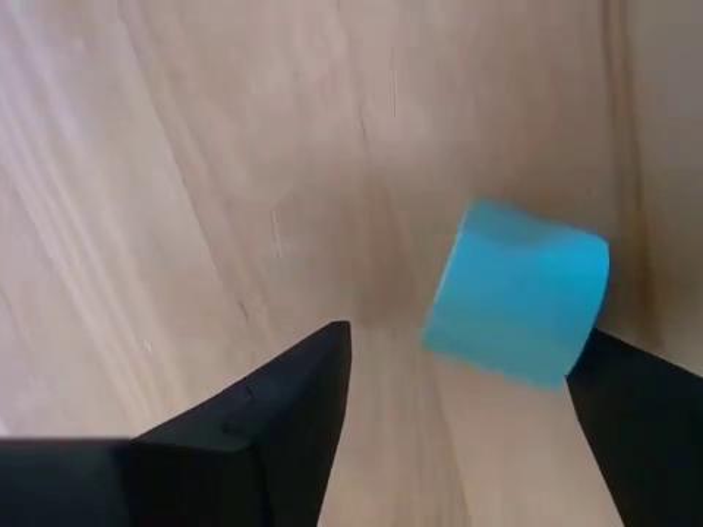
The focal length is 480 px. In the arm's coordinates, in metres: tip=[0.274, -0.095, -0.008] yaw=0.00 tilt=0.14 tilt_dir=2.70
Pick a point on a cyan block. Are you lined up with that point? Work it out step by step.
Cyan block: pixel (516, 294)
Where the gripper would land: (458, 346)
Error right in the image ≈ 0.011 m
Error up in the image ≈ 0.021 m
Image right, in the arm's axes = (cos(yaw), sin(yaw)) = (cos(0.00), sin(0.00)) = (1.000, 0.000)
Image up, in the arm's axes = (-sin(yaw), cos(yaw)) = (0.000, 1.000)
Move = error right × image right + error up × image up = 0.011 × (1.000, 0.000) + 0.021 × (0.000, 1.000) = (0.011, 0.021) m
Target = tip + move = (0.274, -0.095) + (0.011, 0.021) = (0.285, -0.074) m
Length of the move = √(0.011² + 0.021²) = 0.024 m
Lined up (within 0.02 m)? 0.024 ≥ 0.02, so no
